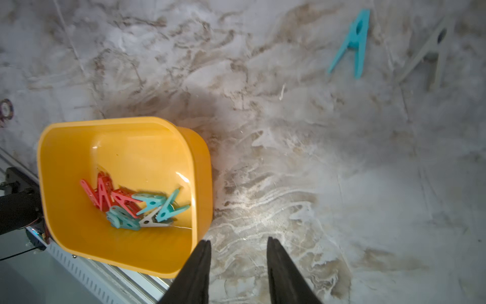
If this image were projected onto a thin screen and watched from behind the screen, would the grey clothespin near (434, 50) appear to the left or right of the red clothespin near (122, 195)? left
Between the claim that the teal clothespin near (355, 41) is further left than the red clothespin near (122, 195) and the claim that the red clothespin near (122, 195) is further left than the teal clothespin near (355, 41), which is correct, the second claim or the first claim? the second claim
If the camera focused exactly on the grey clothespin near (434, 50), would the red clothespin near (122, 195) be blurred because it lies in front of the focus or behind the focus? behind the focus
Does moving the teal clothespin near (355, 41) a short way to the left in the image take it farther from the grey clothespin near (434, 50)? yes
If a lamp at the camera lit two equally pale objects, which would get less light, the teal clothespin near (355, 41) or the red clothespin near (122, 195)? the red clothespin
